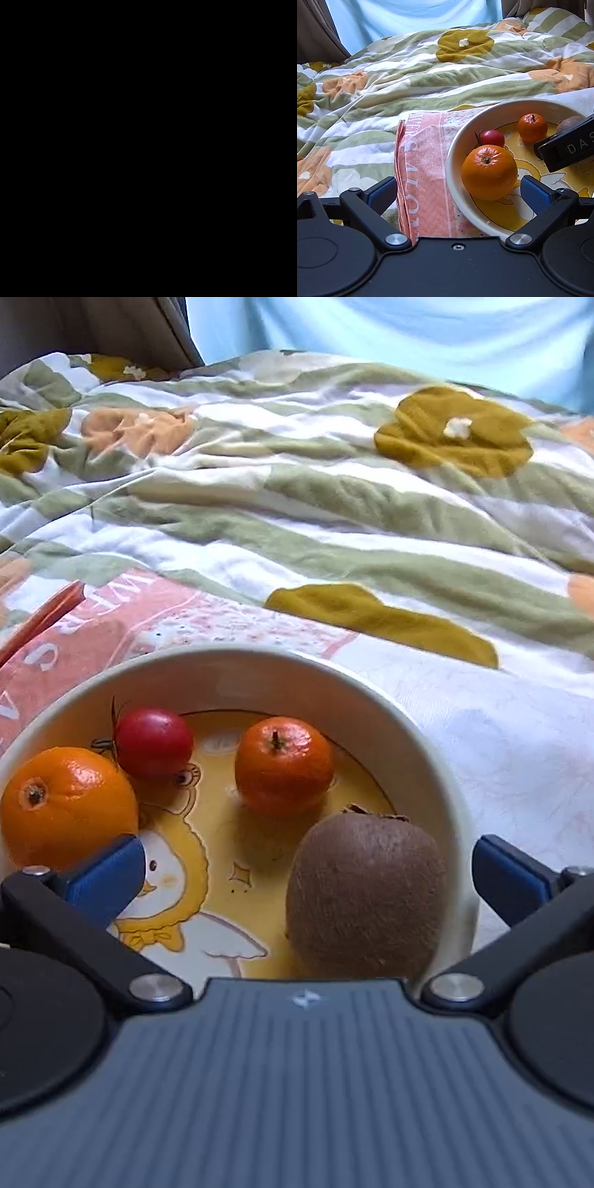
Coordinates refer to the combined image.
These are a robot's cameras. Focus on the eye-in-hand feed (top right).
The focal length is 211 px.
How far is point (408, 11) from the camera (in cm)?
123.3
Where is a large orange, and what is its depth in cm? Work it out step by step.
Location: (488, 172)
Edge pixels: (489, 144), (489, 201)
Apparent span = 201 − 144 = 57 px
Actual span ≈ 5.7 cm
Distance from the camera = focal length × actual span / apparent span = 211 × 5.7 / 57 = 21.1 cm
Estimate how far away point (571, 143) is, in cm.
12.8
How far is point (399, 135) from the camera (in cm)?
31.7
